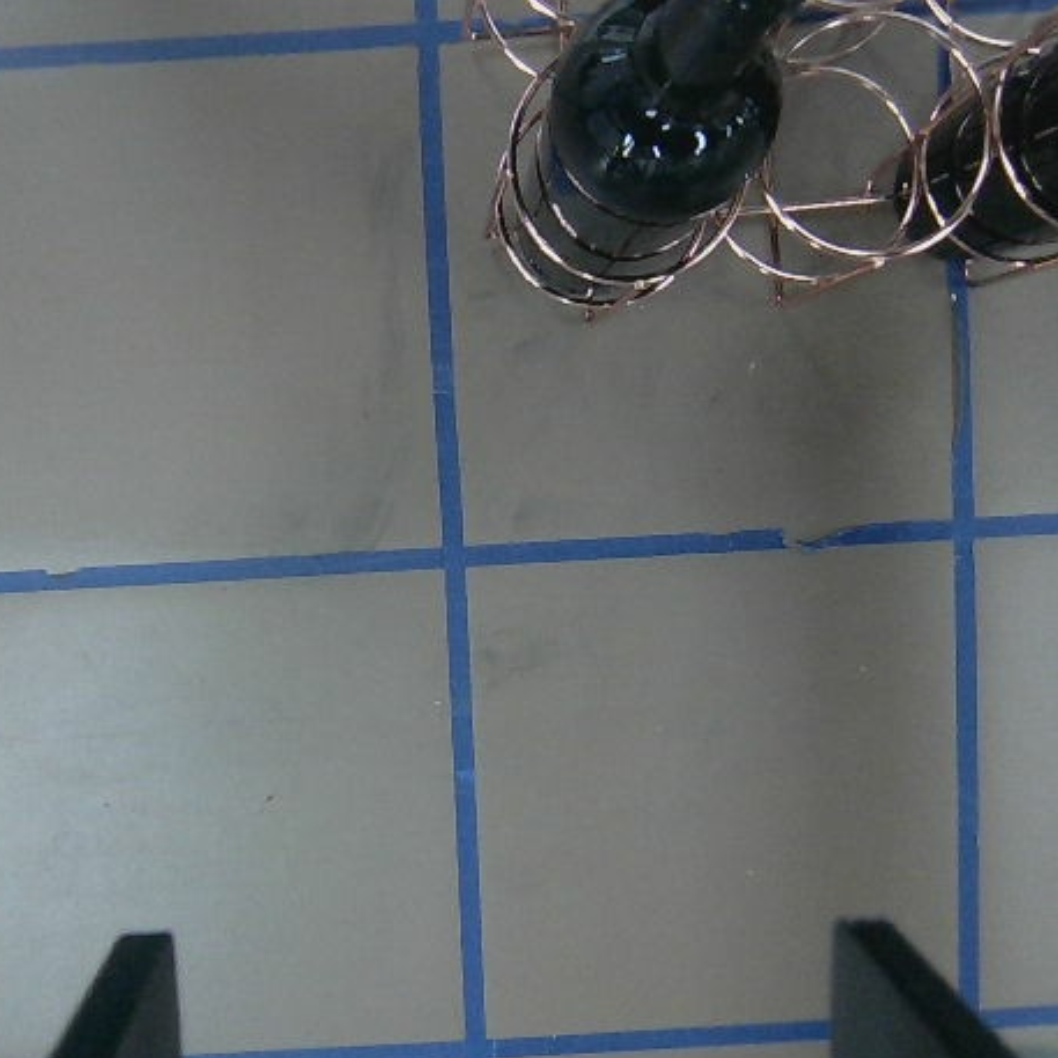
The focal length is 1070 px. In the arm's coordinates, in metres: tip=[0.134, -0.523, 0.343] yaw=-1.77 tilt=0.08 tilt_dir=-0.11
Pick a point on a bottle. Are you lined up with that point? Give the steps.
Bottle: pixel (667, 89)
Where the gripper would land: (451, 671)
Offset right in the picture ≈ 0.060 m
Offset up in the picture ≈ 0.189 m
Picture right, in the arm's axes = (cos(yaw), sin(yaw)) = (cos(-1.77), sin(-1.77)) = (-0.198, -0.980)
Picture up, in the arm's axes = (-sin(yaw), cos(yaw)) = (0.980, -0.198)
Move = offset right * picture right + offset up * picture up = 0.060 * (-0.198, -0.980) + 0.189 * (0.980, -0.198) = (0.173, -0.096) m
New position = tip + move = (0.134, -0.523) + (0.173, -0.096) = (0.307, -0.619) m
Distance to move = sqrt(0.173^2 + (-0.096)^2) = 0.198 m
Lined up (within 0.02 m)? 0.198 >= 0.02, so no
